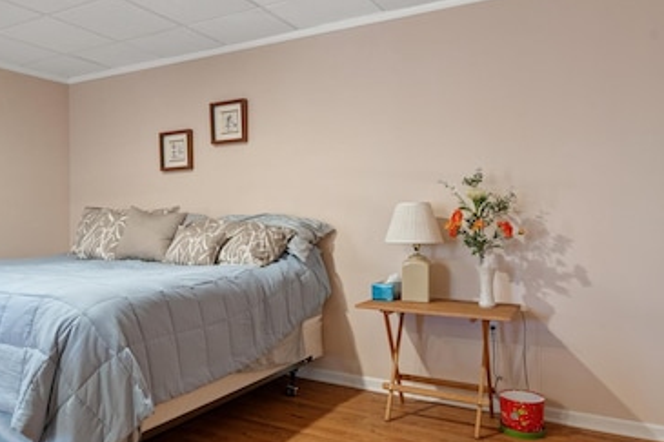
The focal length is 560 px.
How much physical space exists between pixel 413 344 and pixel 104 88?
322 centimetres

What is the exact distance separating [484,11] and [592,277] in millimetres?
1510

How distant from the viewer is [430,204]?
3.30 meters

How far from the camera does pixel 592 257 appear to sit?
3.00 meters

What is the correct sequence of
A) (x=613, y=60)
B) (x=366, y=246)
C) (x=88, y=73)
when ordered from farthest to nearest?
(x=88, y=73), (x=366, y=246), (x=613, y=60)

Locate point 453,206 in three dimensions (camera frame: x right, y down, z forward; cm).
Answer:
(67, -8, 329)

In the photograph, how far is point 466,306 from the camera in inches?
119

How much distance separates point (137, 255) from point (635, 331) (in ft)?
9.17

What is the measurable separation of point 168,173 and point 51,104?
1.33m

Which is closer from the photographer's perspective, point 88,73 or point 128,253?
point 128,253

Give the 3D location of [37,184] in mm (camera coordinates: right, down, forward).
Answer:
(-2476, -306, 4417)

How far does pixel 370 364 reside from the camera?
3.54m

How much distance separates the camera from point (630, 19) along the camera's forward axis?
292cm

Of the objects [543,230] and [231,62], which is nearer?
[543,230]

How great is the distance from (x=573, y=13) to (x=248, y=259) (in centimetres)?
211

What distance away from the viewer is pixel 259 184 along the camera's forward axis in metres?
3.88

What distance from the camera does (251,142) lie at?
3897 mm

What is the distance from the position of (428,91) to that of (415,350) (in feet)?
4.94

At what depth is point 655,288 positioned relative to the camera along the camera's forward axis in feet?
9.50

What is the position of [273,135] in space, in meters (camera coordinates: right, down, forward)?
(-0.41, -0.58, 3.82)

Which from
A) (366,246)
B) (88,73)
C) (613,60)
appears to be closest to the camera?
(613,60)

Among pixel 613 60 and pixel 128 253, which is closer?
pixel 613 60

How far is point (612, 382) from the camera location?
9.74 feet
